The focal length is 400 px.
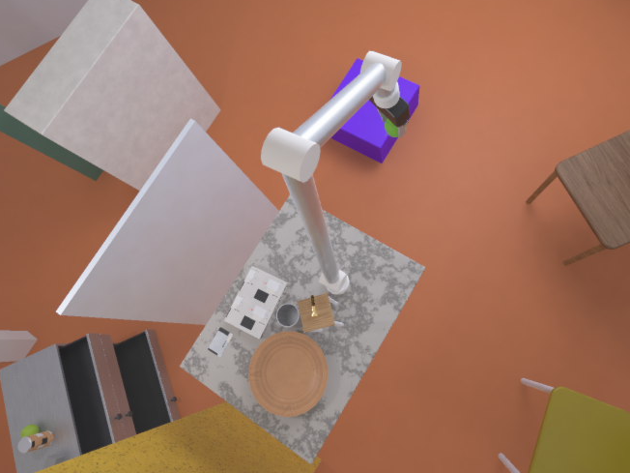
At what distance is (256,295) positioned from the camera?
53.92 inches

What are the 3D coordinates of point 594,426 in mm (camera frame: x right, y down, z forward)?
(1077, 730, 1480)

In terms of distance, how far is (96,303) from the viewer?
1375mm

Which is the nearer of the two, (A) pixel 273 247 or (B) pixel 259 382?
(B) pixel 259 382

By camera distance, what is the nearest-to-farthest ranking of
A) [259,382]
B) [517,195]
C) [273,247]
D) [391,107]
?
1. [391,107]
2. [259,382]
3. [273,247]
4. [517,195]

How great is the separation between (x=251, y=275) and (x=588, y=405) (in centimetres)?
139.1

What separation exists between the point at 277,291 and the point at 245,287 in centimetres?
11.4

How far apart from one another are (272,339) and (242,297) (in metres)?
0.181

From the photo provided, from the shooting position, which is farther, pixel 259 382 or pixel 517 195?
pixel 517 195

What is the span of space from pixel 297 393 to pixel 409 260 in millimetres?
560

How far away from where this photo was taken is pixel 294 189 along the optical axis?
65.6 centimetres

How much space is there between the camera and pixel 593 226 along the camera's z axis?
1.657 meters

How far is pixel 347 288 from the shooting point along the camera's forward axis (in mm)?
1318

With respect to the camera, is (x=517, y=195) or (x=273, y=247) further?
(x=517, y=195)

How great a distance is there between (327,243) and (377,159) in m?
1.574

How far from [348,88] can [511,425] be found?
1.937m

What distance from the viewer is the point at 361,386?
2119 millimetres

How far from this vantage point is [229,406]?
2.054 m

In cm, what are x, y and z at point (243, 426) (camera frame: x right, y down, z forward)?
(-34.3, 90.7, 192.6)

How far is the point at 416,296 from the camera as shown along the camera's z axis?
2.175 metres

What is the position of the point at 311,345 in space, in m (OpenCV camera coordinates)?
(-0.011, 0.353, 1.293)

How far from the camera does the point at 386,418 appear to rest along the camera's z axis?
80.93 inches

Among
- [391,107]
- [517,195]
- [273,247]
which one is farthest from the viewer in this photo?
[517,195]
